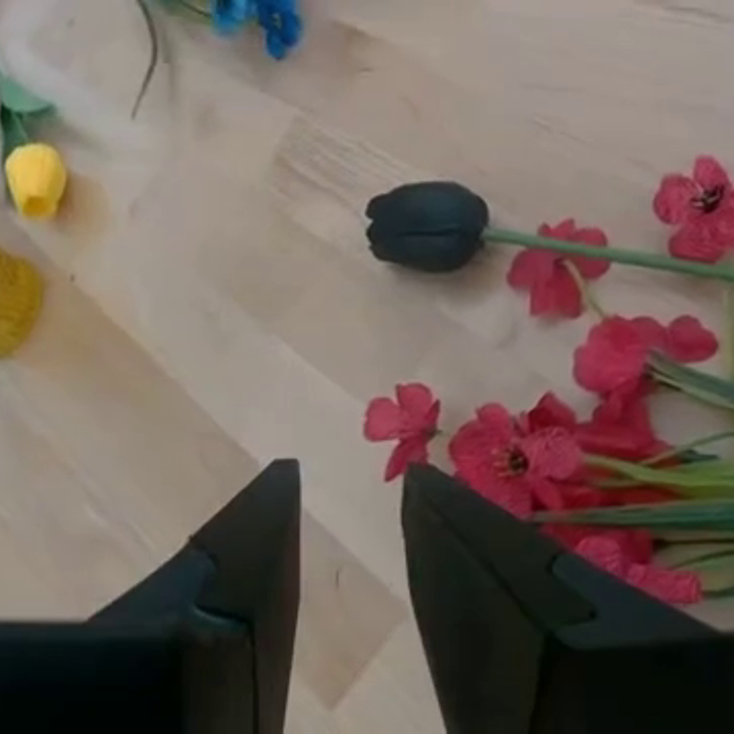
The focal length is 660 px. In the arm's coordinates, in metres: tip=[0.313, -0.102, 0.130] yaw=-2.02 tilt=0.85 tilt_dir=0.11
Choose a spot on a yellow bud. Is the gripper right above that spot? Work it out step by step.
Yellow bud: at (33, 180)
Where the gripper would land: (538, 540)
Error right in the image ≈ -0.243 m
Error up in the image ≈ 0.204 m
Image right, in the arm's axes = (cos(yaw), sin(yaw)) = (cos(-2.02), sin(-2.02)) = (-0.434, -0.901)
Image up, in the arm's axes = (-sin(yaw), cos(yaw)) = (0.901, -0.434)
Move = error right × image right + error up × image up = -0.243 × (-0.434, -0.901) + 0.204 × (0.901, -0.434) = (0.289, 0.130) m
Target = tip + move = (0.313, -0.102) + (0.289, 0.130) = (0.602, 0.028) m
Distance to move = √(0.289² + 0.130²) = 0.317 m
Lined up (within 0.02 m)? 0.317 ≥ 0.02, so no
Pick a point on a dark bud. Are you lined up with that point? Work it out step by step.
Dark bud: at (425, 221)
Where the gripper would land: (538, 540)
Error right in the image ≈ -0.021 m
Error up in the image ≈ 0.113 m
Image right, in the arm's axes = (cos(yaw), sin(yaw)) = (cos(-2.02), sin(-2.02)) = (-0.434, -0.901)
Image up, in the arm's axes = (-sin(yaw), cos(yaw)) = (0.901, -0.434)
Move = error right × image right + error up × image up = -0.021 × (-0.434, -0.901) + 0.113 × (0.901, -0.434) = (0.111, -0.030) m
Target = tip + move = (0.313, -0.102) + (0.111, -0.030) = (0.424, -0.132) m
Distance to move = √(0.111² + (-0.030)²) = 0.115 m
Lined up (within 0.02 m)? 0.115 ≥ 0.02, so no
